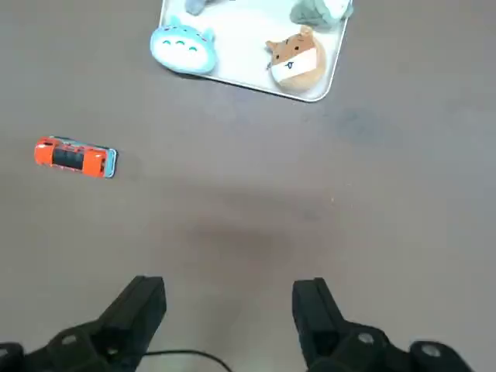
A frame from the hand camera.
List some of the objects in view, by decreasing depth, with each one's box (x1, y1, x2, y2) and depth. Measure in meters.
- white tray: [159, 0, 347, 102]; 0.504 m
- orange toy car: [34, 136, 117, 178]; 0.495 m
- blue plush toy: [150, 17, 217, 74]; 0.450 m
- brown plush toy: [266, 26, 326, 91]; 0.444 m

